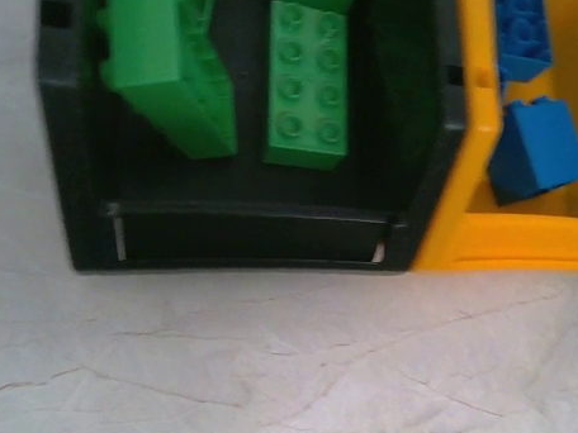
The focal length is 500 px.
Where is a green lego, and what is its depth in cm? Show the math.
Pixel: (307, 124)
Opposite edges: (305, 166), (311, 9)
Size in the image = sqrt((311 - 305)^2 + (166 - 9)^2) = 157 px
Physical size: about 6.6 cm
Depth = focal length * physical size / size in the image = 500 * 6.6 / 157 = 21.0 cm
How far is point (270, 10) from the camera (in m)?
0.204
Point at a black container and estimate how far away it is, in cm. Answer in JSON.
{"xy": [145, 207], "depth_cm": 15.3}
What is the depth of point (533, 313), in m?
0.255
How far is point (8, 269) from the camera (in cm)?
17.6
